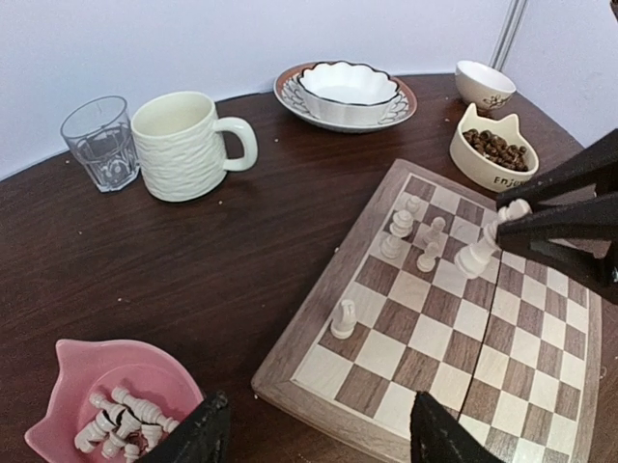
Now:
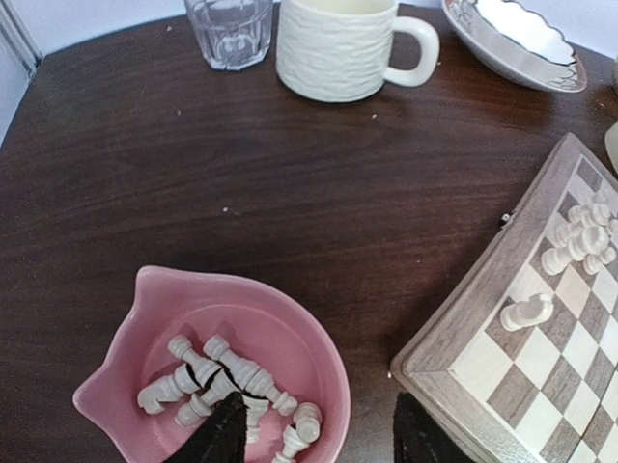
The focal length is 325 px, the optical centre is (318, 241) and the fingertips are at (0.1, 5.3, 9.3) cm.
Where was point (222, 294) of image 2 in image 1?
[119, 357]
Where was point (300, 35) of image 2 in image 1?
[147, 157]
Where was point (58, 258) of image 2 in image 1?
[10, 357]
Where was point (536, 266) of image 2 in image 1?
[363, 281]
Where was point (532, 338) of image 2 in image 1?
[369, 339]
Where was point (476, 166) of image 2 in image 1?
[310, 217]
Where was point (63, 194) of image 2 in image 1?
[6, 309]
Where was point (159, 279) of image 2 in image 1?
[71, 348]
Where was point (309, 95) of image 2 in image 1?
[169, 199]
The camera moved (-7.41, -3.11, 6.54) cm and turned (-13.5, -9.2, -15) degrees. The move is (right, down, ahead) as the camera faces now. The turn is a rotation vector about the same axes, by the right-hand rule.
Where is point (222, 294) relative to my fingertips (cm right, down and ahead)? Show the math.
Match in image 1: (119, 357)
Lens distortion: too large to triangulate
Estimated depth ≈ 17.2 cm
Right of the camera ≈ -5.3 cm
Down from the camera ≈ 2.9 cm
From the fingertips = (right, down, depth) - fingertips = (-5.3, 2.9, 17.2) - (0.1, 5.3, 9.3) = (-5.4, -2.4, 7.9) cm
Would the fingertips close on that exact spot? no
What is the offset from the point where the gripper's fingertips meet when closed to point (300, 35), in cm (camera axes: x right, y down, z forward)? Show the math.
Match in image 1: (147, 157)
Lens distortion: too large to triangulate
Estimated depth ≈ 20.5 cm
Right of the camera ≈ -1.3 cm
Down from the camera ≈ -15.0 cm
From the fingertips = (right, down, depth) - fingertips = (-1.3, -15.0, 20.5) - (0.1, 5.3, 9.3) = (-1.4, -20.3, 11.2) cm
Would the fingertips close on that exact spot? no
